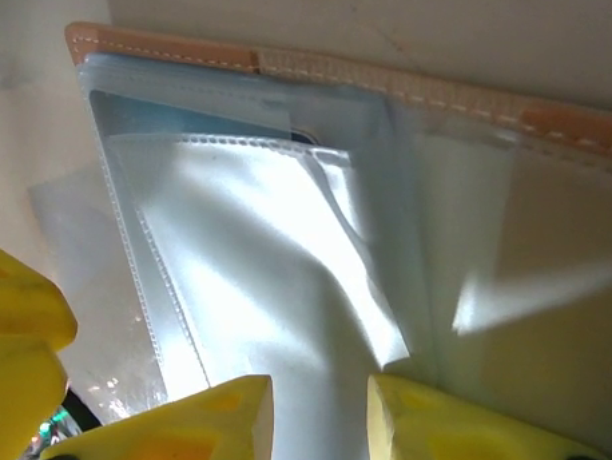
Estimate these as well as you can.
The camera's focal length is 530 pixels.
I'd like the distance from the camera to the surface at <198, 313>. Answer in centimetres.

12.3 centimetres

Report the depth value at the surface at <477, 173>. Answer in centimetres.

6.4 centimetres

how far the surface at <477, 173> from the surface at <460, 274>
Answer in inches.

0.6 inches

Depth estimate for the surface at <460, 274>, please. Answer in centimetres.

7.1 centimetres

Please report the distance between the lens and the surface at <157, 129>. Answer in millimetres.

98 millimetres

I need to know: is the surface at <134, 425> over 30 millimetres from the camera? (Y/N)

Y

